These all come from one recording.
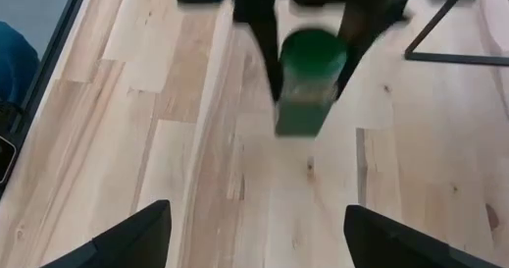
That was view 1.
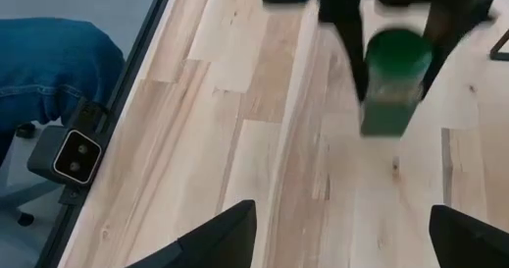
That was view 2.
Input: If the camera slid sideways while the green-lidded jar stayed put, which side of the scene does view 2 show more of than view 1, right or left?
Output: Left
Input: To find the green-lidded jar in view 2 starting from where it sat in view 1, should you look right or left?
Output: Right
